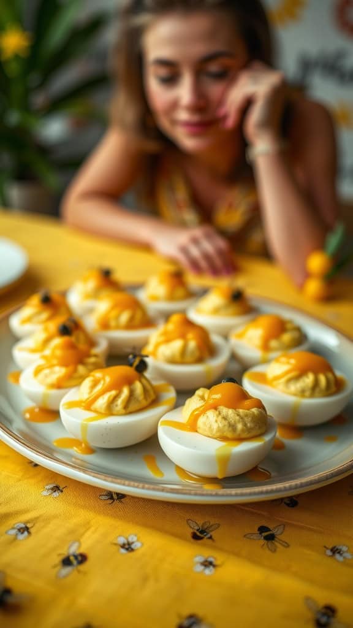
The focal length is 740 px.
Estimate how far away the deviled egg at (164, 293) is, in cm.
53.0
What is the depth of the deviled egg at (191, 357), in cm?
43.6
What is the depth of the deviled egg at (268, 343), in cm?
45.7
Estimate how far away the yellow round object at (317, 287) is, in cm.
58.3
